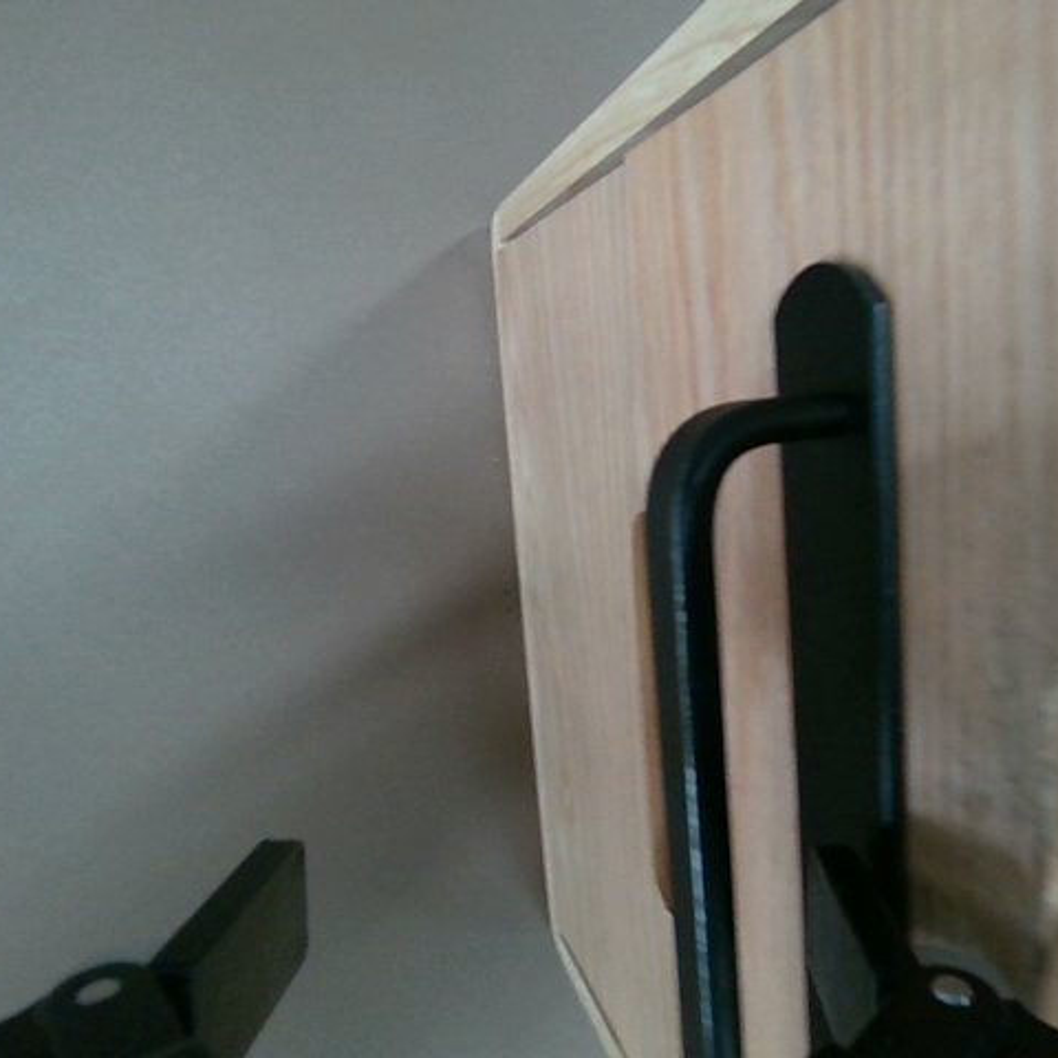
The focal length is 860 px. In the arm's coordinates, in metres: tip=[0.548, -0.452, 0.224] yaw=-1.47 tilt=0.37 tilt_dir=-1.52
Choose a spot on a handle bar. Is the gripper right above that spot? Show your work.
Handle bar: pixel (691, 730)
Spot straight below the gripper: (400, 584)
Offset right in the picture ≈ 0.014 m
Offset up in the picture ≈ 0.027 m (measured in the arm's xy plane; from this camera angle, the point appears below the landing spot)
Picture right, in the arm's axes = (cos(yaw), sin(yaw)) = (cos(-1.47), sin(-1.47)) = (0.101, -0.995)
Picture up, in the arm's axes = (-sin(yaw), cos(yaw)) = (0.995, 0.101)
Move = offset right × picture right + offset up × picture up = 0.014 × (0.101, -0.995) + 0.027 × (0.995, 0.101) = (0.028, -0.011) m
Goal = tip + move = (0.548, -0.452) + (0.028, -0.011) = (0.576, -0.463) m
Length of the move = √(0.028² + (-0.011)²) = 0.030 m
Lined up (within 0.02 m)? 0.030 ≥ 0.02, so no
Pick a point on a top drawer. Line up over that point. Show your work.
Top drawer: pixel (1006, 441)
Spot straight below the gripper: (400, 584)
Offset right in the picture ≈ 0.048 m
Offset up in the picture ≈ 0.073 m
Picture right, in the arm's axes = (cos(yaw), sin(yaw)) = (cos(-1.47), sin(-1.47)) = (0.101, -0.995)
Picture up, in the arm's axes = (-sin(yaw), cos(yaw)) = (0.995, 0.101)
Move = offset right × picture right + offset up × picture up = 0.048 × (0.101, -0.995) + 0.073 × (0.995, 0.101) = (0.077, -0.040) m
Goal = tip + move = (0.548, -0.452) + (0.077, -0.040) = (0.625, -0.492) m
Length of the move = √(0.077² + (-0.040)²) = 0.087 m
Lined up already (within 0.02 m)? 0.087 ≥ 0.02, so no
